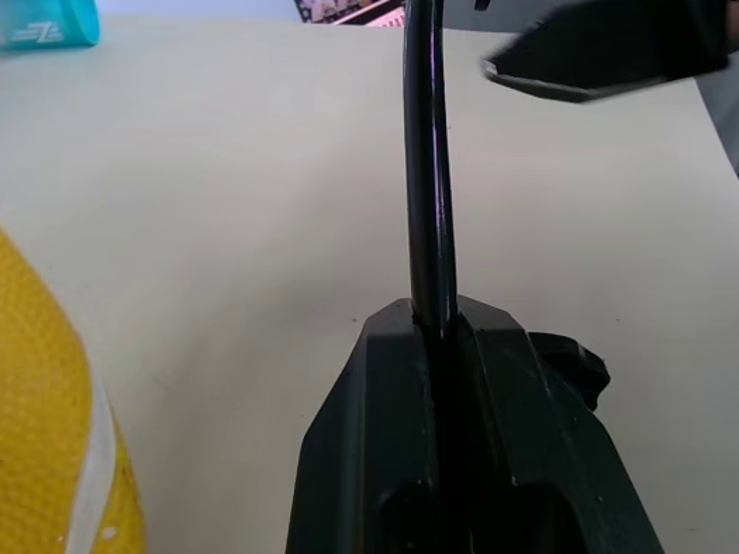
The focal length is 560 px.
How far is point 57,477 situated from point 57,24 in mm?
513

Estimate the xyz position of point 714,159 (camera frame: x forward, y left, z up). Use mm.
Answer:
(309, -201, 68)

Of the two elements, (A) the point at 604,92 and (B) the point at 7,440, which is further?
(A) the point at 604,92

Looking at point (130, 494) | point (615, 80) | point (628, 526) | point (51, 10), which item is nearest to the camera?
point (628, 526)

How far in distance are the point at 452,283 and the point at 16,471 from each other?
3.02 inches

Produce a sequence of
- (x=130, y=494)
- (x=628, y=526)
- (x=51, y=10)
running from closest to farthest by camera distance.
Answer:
1. (x=628, y=526)
2. (x=130, y=494)
3. (x=51, y=10)

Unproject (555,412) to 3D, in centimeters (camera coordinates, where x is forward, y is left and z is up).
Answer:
(6.3, -2.2, -1.6)

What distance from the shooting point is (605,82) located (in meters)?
0.15

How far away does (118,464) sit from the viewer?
4.02 inches

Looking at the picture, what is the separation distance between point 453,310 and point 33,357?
7.6cm

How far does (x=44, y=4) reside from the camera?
46.8cm

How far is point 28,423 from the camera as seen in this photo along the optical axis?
0.306 feet

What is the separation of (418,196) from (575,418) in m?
0.04

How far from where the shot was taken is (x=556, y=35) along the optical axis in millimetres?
149

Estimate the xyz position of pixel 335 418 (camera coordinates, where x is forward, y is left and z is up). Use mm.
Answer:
(68, 4, -17)

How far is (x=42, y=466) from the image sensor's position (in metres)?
0.09

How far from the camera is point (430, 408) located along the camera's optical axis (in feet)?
0.21

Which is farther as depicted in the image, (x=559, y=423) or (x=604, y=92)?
(x=604, y=92)

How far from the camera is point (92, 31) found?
50.3cm

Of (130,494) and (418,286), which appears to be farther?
(130,494)

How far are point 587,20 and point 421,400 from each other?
0.13 metres

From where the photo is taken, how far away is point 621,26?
0.493 feet
